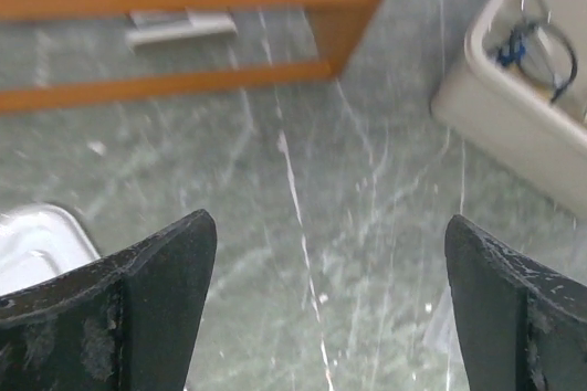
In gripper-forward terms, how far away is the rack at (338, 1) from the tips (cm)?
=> About 27.7cm.
